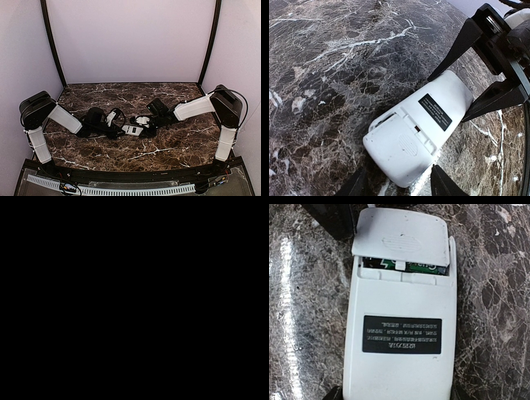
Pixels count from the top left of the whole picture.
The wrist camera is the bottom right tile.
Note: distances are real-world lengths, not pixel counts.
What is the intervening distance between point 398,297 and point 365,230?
0.038 metres

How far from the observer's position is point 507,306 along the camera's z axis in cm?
11.8

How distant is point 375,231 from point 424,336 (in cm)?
5.7

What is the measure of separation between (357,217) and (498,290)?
10.4 cm

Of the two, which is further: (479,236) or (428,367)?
(479,236)

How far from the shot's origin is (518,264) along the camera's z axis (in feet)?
0.409

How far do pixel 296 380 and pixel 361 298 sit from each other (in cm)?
6.3

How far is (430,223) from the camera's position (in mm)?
100

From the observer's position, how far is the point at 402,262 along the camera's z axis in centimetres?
9.3

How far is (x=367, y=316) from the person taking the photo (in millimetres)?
89

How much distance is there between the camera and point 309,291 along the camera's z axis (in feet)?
0.349

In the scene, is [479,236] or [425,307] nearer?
[425,307]

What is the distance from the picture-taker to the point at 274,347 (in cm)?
9.8

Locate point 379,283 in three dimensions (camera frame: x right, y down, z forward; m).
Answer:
(-0.009, -0.008, 0.092)

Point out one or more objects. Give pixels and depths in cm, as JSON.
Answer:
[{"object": "battery cover", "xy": [401, 237], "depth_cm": 9.5}]

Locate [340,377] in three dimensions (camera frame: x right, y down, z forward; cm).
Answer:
(-3.2, 4.2, 10.0)

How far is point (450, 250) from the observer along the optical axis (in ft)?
0.329

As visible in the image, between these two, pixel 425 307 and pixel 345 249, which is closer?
pixel 425 307
